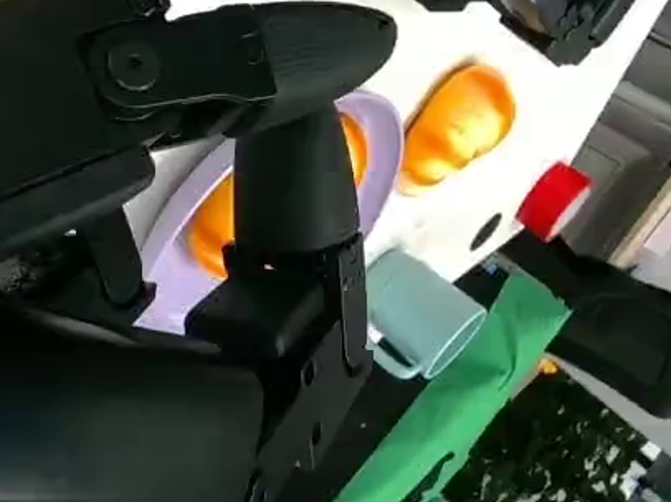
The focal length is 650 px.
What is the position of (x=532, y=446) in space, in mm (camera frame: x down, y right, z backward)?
(1099, 1097, -3776)

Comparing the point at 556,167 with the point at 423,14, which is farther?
the point at 556,167

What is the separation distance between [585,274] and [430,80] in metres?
1.404

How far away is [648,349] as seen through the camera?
1.557 m

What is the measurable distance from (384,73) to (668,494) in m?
4.804

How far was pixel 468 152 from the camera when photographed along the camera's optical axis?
17.76 inches

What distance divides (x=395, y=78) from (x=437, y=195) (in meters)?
0.202

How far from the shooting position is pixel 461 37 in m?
0.422

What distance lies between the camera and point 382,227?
535mm

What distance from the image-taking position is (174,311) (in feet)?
1.151

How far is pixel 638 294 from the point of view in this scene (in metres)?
1.659

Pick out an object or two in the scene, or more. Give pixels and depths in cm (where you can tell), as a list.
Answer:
- loose bread (458, 126): 43.7 cm
- plate (374, 132)
- cup (423, 316): 56.2 cm

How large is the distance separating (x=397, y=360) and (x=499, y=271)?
31.72 inches

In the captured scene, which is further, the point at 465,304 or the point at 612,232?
the point at 612,232

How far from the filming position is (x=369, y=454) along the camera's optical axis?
960mm

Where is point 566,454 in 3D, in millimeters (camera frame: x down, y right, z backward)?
(1146, 1283, -3791)

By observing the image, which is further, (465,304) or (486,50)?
(465,304)

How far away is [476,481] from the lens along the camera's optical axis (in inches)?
151.43
